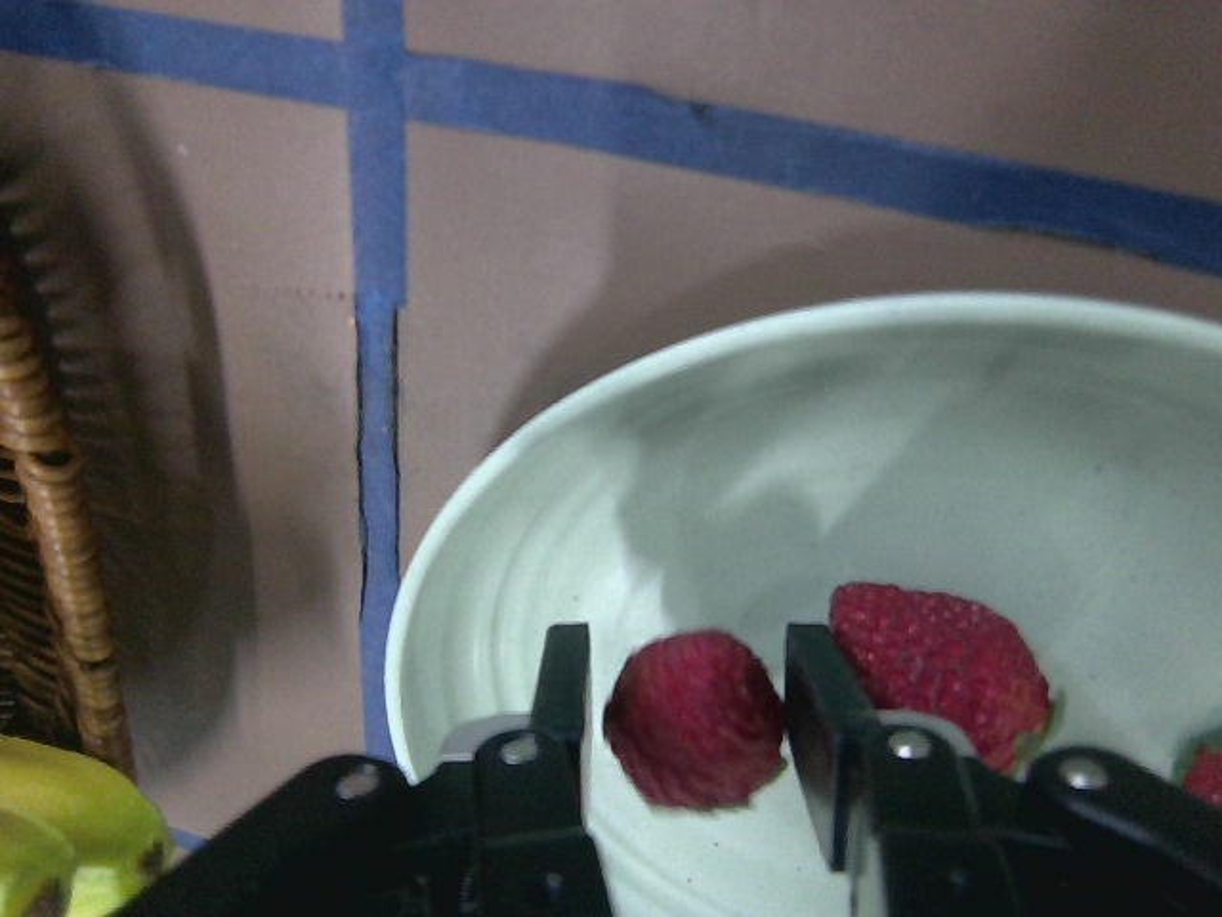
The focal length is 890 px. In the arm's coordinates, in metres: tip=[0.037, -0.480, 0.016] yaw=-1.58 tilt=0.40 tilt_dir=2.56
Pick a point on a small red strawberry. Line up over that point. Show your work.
Small red strawberry: pixel (694, 717)
Going straight down, the gripper lands at: (690, 672)
Gap right in the image: about 0.004 m
Gap up in the image: about 0.009 m (measured in the arm's xy plane; from this camera angle, the point appears below the landing spot)
Image right, in the arm's axes = (cos(yaw), sin(yaw)) = (cos(-1.58), sin(-1.58)) = (-0.009, -1.000)
Image up, in the arm's axes = (-sin(yaw), cos(yaw)) = (1.000, -0.009)
Move = gap right * image right + gap up * image up = 0.004 * (-0.009, -1.000) + 0.009 * (1.000, -0.009) = (0.009, -0.004) m
Target = tip + move = (0.037, -0.480) + (0.009, -0.004) = (0.046, -0.484) m
Distance to move = sqrt(0.009^2 + (-0.004)^2) = 0.010 m
Lined up to begin with (within 0.02 m)? 0.010 < 0.02, so yes
